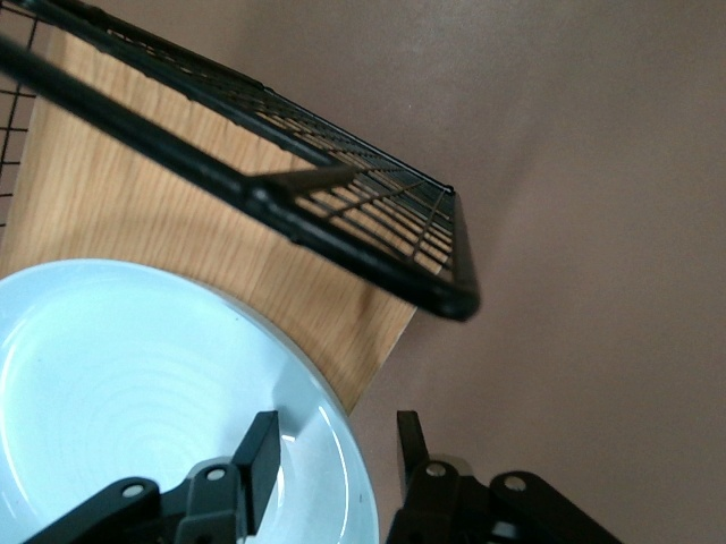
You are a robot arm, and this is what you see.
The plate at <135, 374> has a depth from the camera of 162 mm.
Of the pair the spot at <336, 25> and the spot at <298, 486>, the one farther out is the spot at <336, 25>.
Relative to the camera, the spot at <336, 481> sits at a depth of 155 mm.
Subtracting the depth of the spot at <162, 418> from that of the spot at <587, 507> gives 152 mm.
